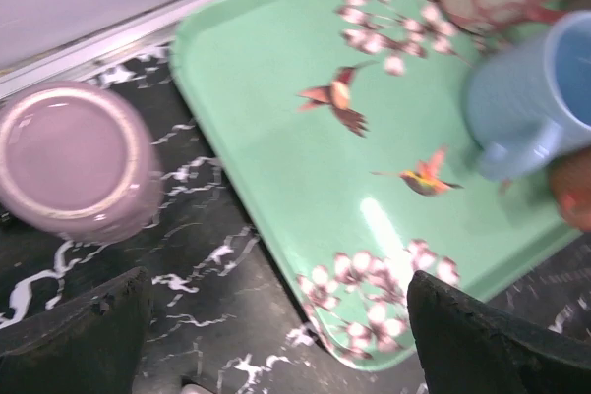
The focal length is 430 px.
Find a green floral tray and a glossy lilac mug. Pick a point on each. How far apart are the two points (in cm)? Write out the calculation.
Green floral tray: at (289, 138), depth ≈ 33.5 cm
Glossy lilac mug: at (68, 162), depth ≈ 22.1 cm
Gap across the image ≈ 12.2 cm
Depth gap = 33.5 - 22.1 = 11.4 cm
Distance = √(gap across the image² + depth gap²) = √(12.2² + 11.4²) = 16.7 cm
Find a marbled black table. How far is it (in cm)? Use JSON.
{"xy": [201, 285], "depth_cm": 31.5}
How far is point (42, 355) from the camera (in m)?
0.08
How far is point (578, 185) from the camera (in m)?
0.35
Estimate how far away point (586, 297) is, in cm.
39.5
